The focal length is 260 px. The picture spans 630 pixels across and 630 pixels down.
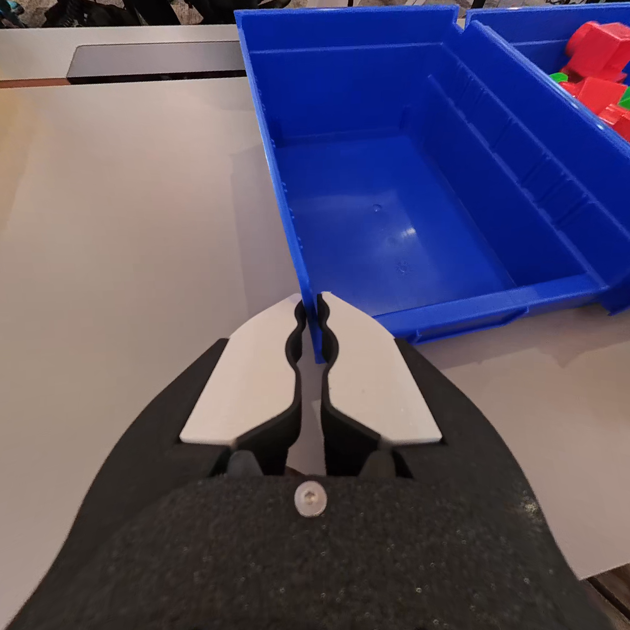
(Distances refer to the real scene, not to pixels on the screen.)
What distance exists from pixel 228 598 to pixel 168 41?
638 millimetres

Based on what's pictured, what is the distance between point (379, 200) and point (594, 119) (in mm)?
154

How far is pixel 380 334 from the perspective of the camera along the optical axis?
0.10 metres

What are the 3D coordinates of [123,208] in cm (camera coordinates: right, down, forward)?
(-18.6, -10.4, 25.7)

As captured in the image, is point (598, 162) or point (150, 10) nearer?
point (598, 162)

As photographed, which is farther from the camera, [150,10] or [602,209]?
[150,10]

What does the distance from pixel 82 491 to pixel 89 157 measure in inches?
12.74

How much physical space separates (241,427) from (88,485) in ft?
0.55

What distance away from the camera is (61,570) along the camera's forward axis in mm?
44

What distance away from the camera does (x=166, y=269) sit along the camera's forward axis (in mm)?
228

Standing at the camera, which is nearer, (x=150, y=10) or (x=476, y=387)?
(x=476, y=387)

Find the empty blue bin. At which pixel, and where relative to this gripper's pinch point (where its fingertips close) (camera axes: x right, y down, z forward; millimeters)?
[426, 191], offset (121, -123, 140)

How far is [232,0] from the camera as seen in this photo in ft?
3.49

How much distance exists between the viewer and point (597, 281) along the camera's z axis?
0.571 feet

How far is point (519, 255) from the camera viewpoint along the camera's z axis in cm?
22.5

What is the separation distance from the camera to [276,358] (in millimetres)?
86

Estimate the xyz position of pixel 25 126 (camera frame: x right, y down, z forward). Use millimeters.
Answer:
(-334, -218, 305)

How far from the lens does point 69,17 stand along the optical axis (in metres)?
1.52
